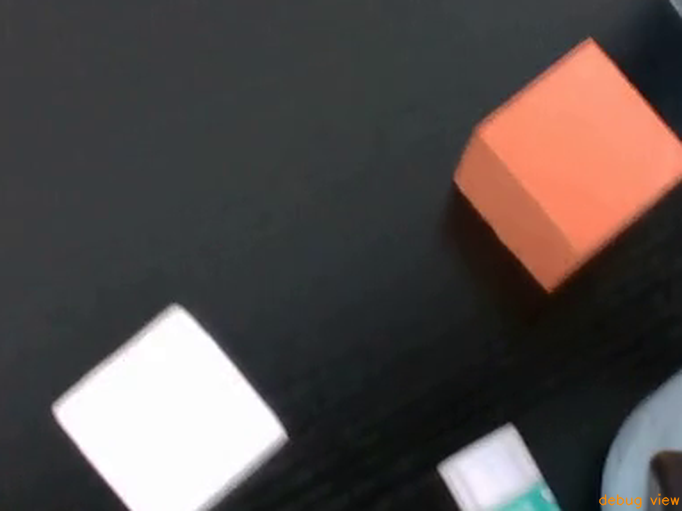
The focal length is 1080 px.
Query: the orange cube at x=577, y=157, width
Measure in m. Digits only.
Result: 0.053
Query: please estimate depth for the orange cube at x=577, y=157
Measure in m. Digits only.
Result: 0.263
